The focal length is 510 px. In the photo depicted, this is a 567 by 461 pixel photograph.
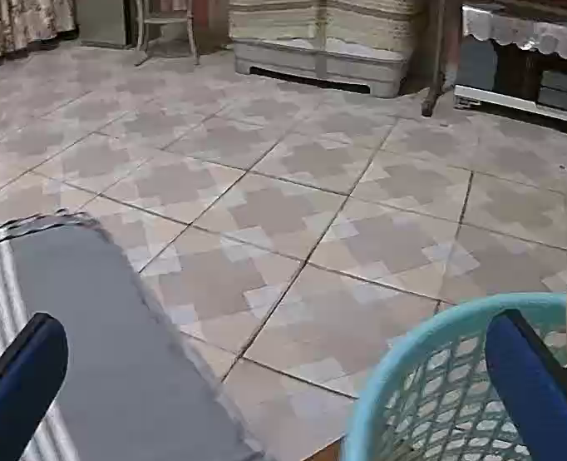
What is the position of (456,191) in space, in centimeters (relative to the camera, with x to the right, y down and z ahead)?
(48.2, -10.1, 137.9)

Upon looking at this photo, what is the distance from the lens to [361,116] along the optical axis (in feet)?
5.870

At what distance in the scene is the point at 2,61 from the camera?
7.750ft

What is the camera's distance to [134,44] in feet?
8.278

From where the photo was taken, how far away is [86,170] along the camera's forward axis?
143.3cm

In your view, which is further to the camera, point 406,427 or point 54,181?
point 54,181

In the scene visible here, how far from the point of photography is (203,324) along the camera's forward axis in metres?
0.969

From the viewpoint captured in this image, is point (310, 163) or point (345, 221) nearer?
point (345, 221)

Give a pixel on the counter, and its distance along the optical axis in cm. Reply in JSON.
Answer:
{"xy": [140, 443], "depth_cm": 24.1}

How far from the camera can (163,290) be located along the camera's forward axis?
1.035 metres

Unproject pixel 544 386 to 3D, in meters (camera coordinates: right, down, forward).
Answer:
(0.047, 0.029, 0.082)

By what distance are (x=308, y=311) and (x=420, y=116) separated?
3.535 ft

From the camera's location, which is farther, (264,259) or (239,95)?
(239,95)

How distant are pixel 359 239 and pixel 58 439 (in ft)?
3.305

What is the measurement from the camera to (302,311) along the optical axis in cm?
100.1

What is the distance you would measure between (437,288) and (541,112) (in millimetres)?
1087

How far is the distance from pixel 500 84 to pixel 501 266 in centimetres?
97.4

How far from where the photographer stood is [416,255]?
114.9cm
